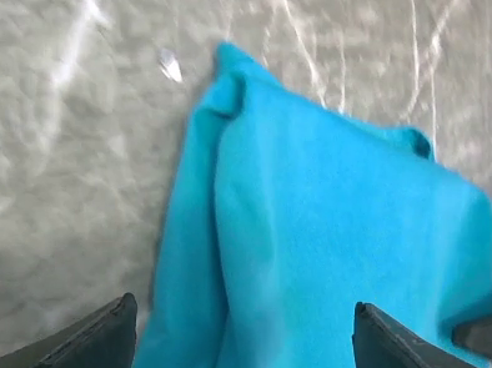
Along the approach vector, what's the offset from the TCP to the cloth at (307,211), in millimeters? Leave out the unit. 78
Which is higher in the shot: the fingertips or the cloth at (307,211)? the cloth at (307,211)
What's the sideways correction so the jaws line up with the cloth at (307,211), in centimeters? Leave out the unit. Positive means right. +2.6
